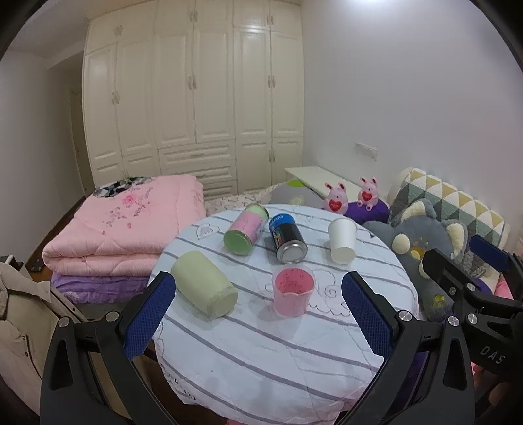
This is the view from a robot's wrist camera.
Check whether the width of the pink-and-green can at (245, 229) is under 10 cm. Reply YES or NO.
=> YES.
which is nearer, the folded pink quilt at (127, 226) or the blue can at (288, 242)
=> The blue can.
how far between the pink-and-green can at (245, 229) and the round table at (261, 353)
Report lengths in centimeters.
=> 24.9 cm.
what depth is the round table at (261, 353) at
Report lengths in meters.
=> 0.235 m.
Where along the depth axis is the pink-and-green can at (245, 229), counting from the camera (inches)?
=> 16.5 in.
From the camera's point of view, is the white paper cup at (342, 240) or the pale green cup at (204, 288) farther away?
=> The white paper cup.
